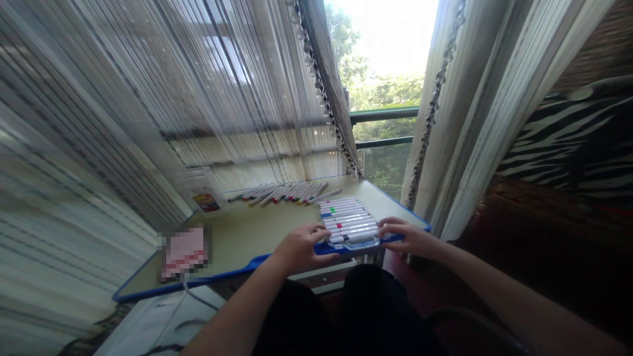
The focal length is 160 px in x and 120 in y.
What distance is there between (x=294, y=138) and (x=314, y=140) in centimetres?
7.7

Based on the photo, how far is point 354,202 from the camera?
1.559 feet

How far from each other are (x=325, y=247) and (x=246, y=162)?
459 mm

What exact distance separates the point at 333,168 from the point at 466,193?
0.604 meters

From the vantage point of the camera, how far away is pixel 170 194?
460 mm

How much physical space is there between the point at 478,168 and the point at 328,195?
24.68 inches

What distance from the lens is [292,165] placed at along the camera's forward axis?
0.637m

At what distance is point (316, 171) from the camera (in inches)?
26.82

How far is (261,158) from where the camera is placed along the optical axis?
0.574 meters

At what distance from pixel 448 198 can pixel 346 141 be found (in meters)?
0.533

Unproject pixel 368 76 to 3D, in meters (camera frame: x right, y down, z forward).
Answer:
(1.810, -5.410, 6.189)

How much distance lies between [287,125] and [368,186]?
0.415m

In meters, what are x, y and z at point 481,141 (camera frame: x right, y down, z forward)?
(0.580, -0.183, 0.572)

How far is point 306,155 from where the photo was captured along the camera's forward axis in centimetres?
60.9

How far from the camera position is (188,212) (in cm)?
50.0

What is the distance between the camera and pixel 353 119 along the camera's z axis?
0.612 m

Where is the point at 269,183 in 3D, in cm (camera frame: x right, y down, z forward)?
(-22.9, 2.4, 66.7)

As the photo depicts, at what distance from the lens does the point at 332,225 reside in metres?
0.378
